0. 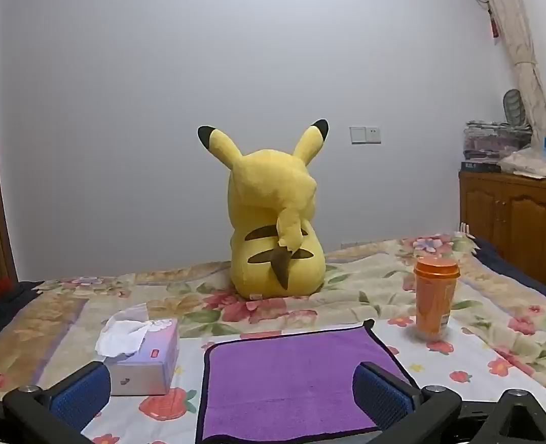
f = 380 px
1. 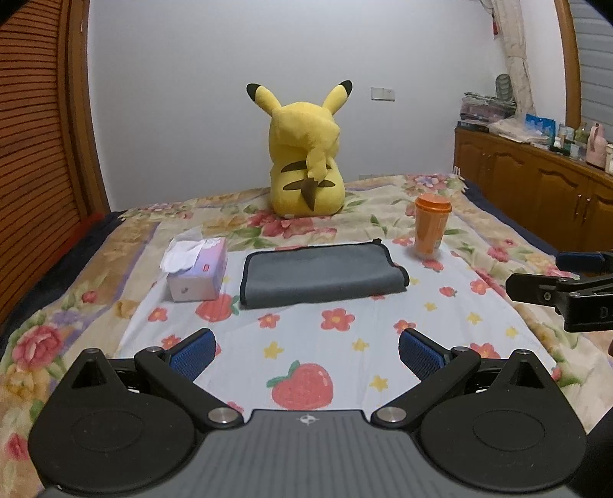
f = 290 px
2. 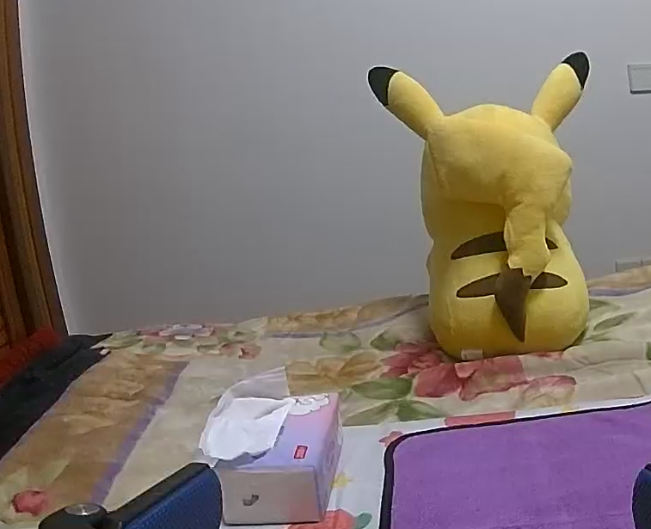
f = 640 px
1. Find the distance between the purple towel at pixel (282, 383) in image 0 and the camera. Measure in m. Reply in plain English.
The distance from the camera to the purple towel at pixel (282, 383) in image 0 is 0.50 m.
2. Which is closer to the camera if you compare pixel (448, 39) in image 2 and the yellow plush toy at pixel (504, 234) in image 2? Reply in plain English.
Of the yellow plush toy at pixel (504, 234) in image 2 and pixel (448, 39) in image 2, the one nearer the lens is the yellow plush toy at pixel (504, 234) in image 2.
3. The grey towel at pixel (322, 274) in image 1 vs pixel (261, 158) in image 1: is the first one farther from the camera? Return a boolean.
False
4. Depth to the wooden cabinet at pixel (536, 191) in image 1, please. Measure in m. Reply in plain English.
The wooden cabinet at pixel (536, 191) in image 1 lies at roughly 1.13 m from the camera.
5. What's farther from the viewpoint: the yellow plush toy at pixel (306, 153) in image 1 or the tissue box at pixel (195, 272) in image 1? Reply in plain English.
Comparing the yellow plush toy at pixel (306, 153) in image 1 with the tissue box at pixel (195, 272) in image 1, the object at greater depth is the yellow plush toy.
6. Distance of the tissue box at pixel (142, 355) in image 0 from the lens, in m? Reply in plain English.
Judging by eye, the tissue box at pixel (142, 355) in image 0 is 0.48 m from the camera.
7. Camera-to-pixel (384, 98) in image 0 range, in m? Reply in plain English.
Measured from the camera, pixel (384, 98) in image 0 is 1.94 m away.
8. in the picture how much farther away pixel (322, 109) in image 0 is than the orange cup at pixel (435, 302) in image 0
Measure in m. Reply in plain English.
Subtracting the depth of the orange cup at pixel (435, 302) in image 0 from that of pixel (322, 109) in image 0 gives 1.32 m.
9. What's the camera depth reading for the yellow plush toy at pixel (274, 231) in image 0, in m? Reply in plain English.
The depth of the yellow plush toy at pixel (274, 231) in image 0 is 0.90 m.
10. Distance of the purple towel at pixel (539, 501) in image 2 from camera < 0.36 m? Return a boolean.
False
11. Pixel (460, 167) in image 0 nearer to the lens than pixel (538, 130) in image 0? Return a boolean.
False
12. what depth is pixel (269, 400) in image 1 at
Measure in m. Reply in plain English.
Judging by eye, pixel (269, 400) in image 1 is 0.32 m from the camera.
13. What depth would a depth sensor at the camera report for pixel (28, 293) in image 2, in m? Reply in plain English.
The depth of pixel (28, 293) in image 2 is 1.01 m.
